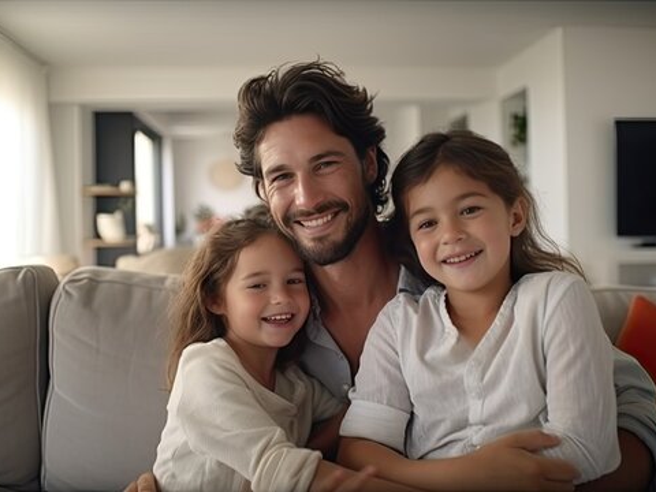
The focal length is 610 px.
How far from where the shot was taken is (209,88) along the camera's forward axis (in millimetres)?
5457

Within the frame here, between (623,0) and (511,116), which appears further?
(511,116)

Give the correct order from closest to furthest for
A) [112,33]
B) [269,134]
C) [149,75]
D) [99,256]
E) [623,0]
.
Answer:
[269,134], [623,0], [112,33], [149,75], [99,256]

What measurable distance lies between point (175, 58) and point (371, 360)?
4.71 meters

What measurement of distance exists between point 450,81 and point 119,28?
10.00 feet

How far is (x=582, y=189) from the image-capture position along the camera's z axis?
400 cm

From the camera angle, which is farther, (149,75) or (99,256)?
(99,256)

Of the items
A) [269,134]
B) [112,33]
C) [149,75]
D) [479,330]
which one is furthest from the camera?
[149,75]

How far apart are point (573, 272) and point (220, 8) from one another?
3.50 m

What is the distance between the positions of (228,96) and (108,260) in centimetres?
232

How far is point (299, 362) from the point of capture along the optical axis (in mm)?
1175

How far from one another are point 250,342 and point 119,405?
30 cm

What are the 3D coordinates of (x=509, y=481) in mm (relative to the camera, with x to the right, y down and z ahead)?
(234, 305, 798)

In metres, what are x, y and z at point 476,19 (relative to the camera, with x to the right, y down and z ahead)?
(1.01, -1.54, 4.17)

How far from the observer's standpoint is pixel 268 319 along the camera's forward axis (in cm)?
103

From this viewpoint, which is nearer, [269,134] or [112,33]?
[269,134]

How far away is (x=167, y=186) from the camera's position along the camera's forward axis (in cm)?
928

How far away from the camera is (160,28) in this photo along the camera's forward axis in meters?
4.27

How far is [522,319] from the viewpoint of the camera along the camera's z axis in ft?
2.95

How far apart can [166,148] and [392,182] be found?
8.63m

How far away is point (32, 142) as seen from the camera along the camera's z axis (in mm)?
5277

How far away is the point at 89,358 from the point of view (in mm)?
1157

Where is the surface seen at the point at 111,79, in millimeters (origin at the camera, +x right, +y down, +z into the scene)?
(-1970, -1510, 5432)
